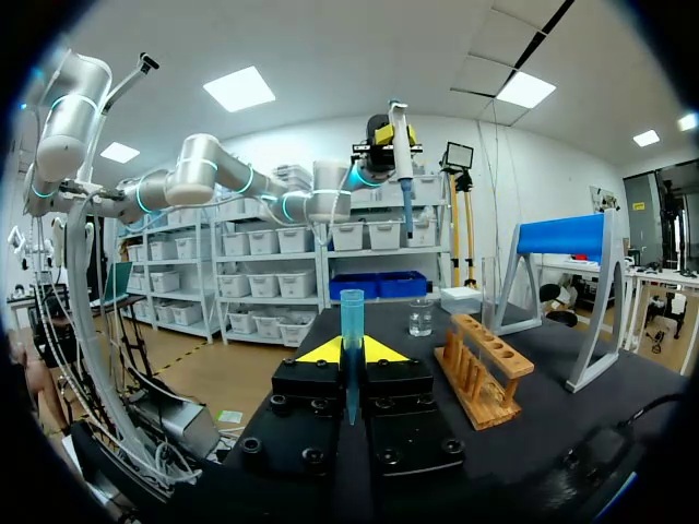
Query: Which is further off, the spot at 301,295 or the spot at 315,201?
Result: The spot at 301,295
Query: Which is further off, the spot at 218,82 or the spot at 232,135?
Result: The spot at 232,135
Query: Which is further off, the spot at 286,98 or the spot at 257,262?
Result: The spot at 257,262
Query: What's the range from the camera to the spot at 275,227, in m?
Result: 2.52 metres
